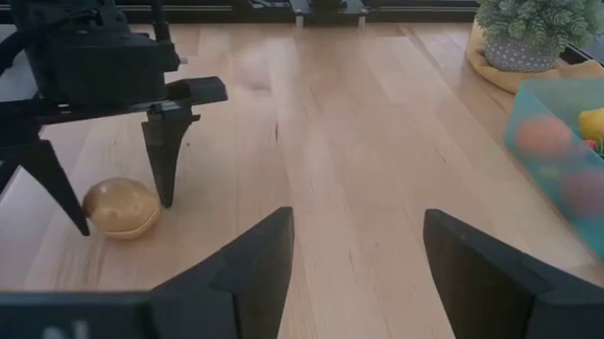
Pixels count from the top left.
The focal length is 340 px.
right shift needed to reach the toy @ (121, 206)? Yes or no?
No

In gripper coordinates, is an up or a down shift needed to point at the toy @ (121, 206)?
Down

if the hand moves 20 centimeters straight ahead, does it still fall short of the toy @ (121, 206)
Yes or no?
No

